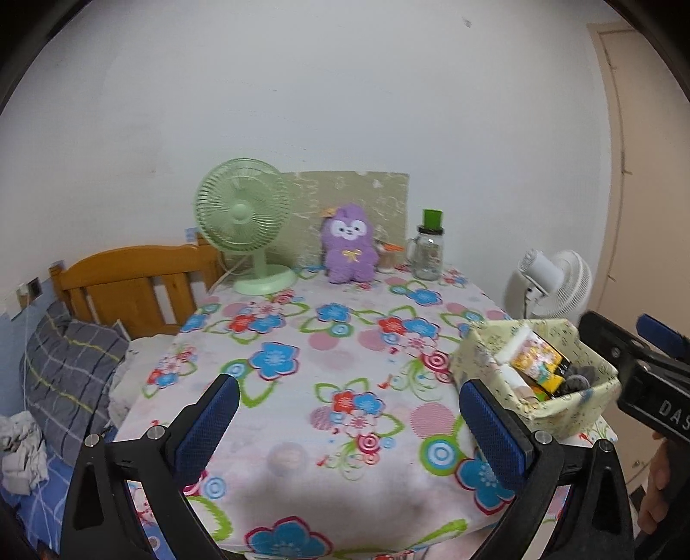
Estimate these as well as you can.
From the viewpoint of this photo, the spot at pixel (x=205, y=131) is 56.5 centimetres away.
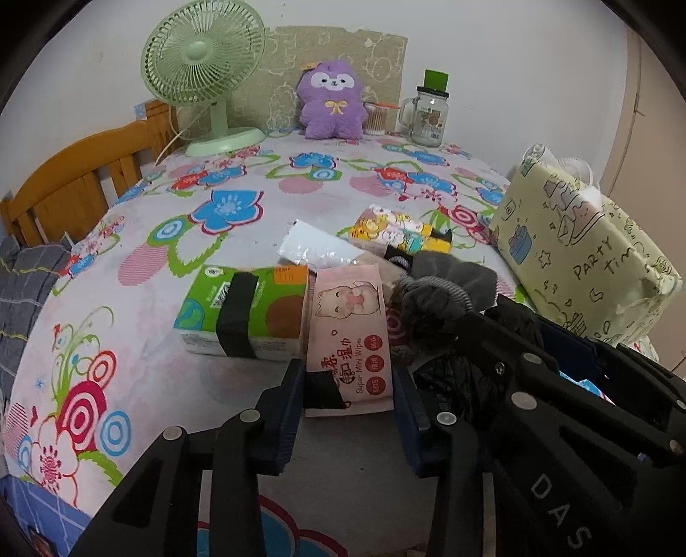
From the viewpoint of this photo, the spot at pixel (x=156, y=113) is 37.3 centimetres away.
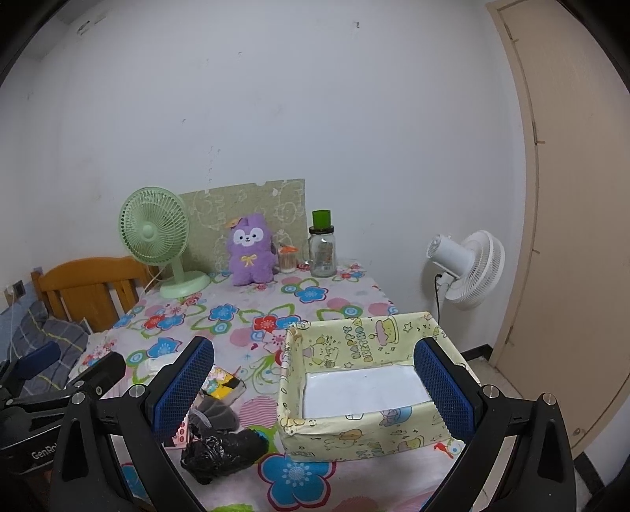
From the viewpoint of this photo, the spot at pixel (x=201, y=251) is 76.7 centimetres away.
